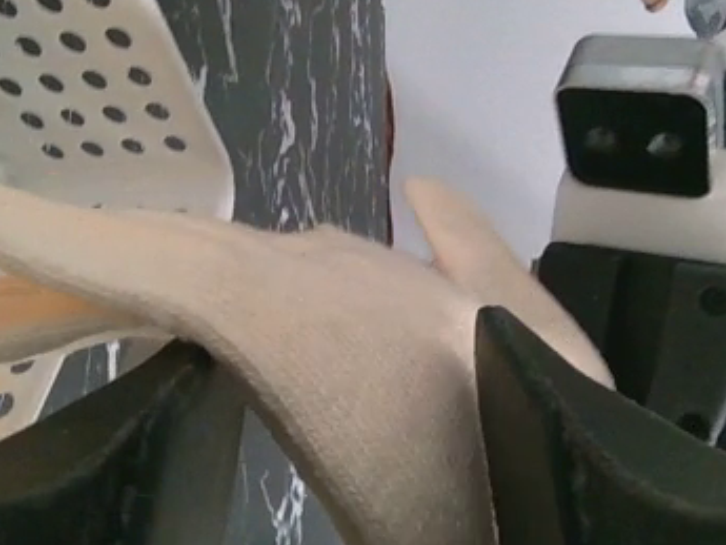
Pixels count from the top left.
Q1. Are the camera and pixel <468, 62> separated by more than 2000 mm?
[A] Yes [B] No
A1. [B]

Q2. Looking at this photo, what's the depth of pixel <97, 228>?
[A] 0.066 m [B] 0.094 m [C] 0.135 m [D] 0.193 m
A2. [C]

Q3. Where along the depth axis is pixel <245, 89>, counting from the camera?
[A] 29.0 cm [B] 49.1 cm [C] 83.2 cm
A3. [B]

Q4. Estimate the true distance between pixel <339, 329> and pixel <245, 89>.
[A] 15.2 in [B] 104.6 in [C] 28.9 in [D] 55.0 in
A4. [A]

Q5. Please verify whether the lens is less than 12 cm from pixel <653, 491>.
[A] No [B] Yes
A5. [B]

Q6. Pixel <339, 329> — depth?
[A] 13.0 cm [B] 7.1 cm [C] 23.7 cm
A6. [A]

